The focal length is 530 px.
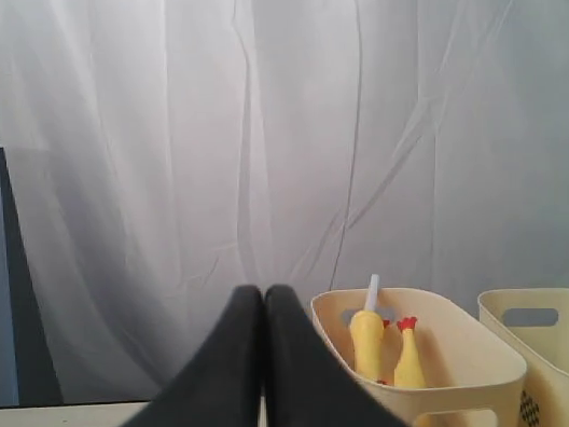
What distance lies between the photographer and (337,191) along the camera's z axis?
81.9cm

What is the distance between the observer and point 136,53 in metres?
0.75

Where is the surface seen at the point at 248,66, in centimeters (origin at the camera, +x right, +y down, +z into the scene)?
(-5.3, -21.5, 76.3)

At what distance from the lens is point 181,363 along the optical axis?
2.963ft

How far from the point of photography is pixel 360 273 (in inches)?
33.73

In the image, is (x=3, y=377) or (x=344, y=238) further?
(x=3, y=377)

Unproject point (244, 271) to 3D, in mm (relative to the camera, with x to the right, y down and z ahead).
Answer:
(-64, 91, 848)

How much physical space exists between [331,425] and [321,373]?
0.045 feet

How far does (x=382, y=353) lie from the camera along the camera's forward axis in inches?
24.93

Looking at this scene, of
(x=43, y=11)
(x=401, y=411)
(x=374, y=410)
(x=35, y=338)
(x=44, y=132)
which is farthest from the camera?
(x=35, y=338)

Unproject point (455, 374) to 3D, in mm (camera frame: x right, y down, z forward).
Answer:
(201, 189, 657)

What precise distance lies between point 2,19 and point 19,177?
0.781 feet

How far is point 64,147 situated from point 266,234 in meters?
0.34

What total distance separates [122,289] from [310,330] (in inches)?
32.22

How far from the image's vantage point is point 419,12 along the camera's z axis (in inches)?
29.80

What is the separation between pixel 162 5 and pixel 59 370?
648mm

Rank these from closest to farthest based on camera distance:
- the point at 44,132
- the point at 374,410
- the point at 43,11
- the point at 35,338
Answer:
1. the point at 374,410
2. the point at 43,11
3. the point at 44,132
4. the point at 35,338

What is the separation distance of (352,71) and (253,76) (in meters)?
0.14

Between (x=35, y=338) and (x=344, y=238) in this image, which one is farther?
(x=35, y=338)

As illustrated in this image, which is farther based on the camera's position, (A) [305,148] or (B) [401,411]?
(A) [305,148]

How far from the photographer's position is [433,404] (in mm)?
483

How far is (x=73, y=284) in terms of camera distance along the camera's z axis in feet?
2.94

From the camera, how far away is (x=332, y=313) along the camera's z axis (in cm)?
70.3
